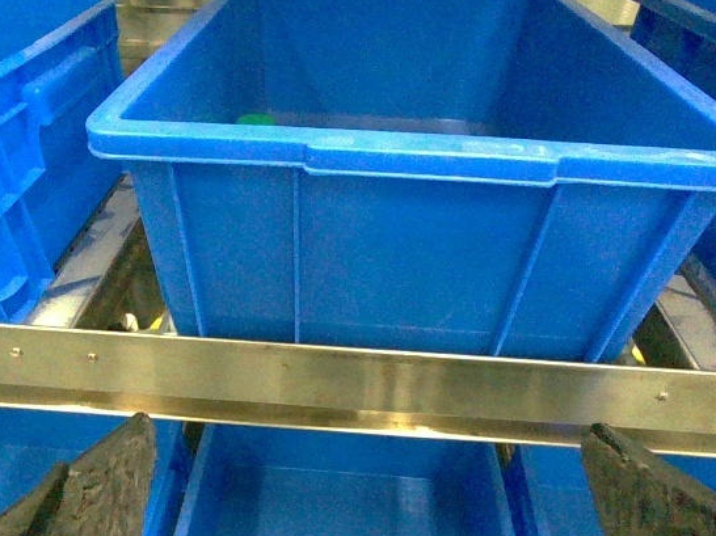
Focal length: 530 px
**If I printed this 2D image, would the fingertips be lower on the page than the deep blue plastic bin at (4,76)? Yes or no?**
yes

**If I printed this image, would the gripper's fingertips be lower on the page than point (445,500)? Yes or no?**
no

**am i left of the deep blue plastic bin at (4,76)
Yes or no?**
no

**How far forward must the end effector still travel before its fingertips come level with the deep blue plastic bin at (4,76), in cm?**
29.8

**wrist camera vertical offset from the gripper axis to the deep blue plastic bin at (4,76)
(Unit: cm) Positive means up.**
3.7

